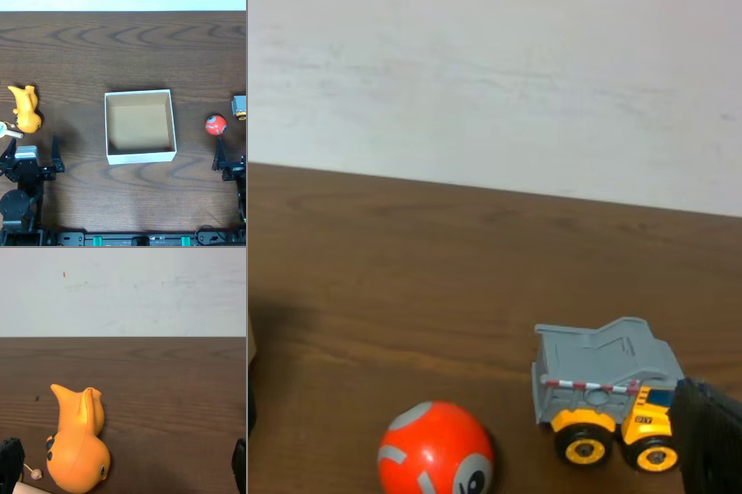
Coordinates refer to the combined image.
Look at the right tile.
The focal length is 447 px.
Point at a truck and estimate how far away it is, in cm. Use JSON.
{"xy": [608, 391], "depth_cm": 24.2}
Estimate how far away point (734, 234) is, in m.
0.56
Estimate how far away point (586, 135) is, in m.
0.56
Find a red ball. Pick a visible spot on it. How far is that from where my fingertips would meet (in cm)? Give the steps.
Where the fingertips would meet: at (456, 408), depth ≈ 9.5 cm
Red ball: at (435, 450), depth ≈ 20.9 cm
Ahead = object depth - fingertip depth = 20.9 - 9.5 = 11.4 cm
Right of the fingertips ≈ -1.0 cm
Down from the fingertips ≈ 6.2 cm
Straight-line distance = sqrt(ahead^2 + right^2 + down^2) = sqrt(11.4^2 + (-1.0)^2 + 6.2^2) = 13.0 cm
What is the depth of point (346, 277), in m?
0.41
